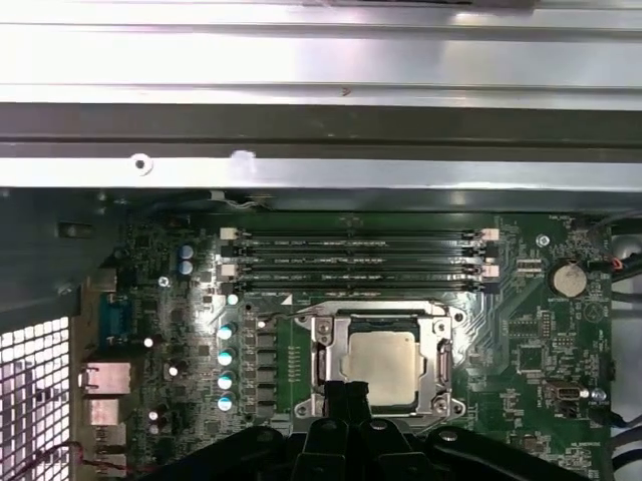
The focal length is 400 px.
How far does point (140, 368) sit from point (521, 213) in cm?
23.9

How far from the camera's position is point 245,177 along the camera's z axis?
0.292ft

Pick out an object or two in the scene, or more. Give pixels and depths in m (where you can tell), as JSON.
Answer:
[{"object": "thin wire lever", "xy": [290, 316]}, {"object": "cpu cover", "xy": [326, 353], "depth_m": 0.231}]

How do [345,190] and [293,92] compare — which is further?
[293,92]

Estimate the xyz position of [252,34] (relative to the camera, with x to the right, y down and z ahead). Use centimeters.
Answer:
(-4.4, -14.0, 26.2)

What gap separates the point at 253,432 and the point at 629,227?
274mm

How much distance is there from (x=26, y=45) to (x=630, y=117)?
0.323 metres

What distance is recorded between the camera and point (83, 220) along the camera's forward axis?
161mm

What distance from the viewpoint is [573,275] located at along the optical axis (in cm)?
23.5

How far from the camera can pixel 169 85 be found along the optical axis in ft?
0.858

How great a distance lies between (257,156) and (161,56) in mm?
220

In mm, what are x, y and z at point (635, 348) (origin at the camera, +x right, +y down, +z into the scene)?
(206, 67, 256)

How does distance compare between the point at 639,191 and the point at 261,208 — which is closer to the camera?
the point at 639,191

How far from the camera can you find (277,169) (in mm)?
89

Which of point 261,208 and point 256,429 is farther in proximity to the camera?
point 261,208

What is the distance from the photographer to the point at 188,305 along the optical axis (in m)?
0.235

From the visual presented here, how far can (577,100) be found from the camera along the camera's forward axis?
0.873ft

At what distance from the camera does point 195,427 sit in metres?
0.235
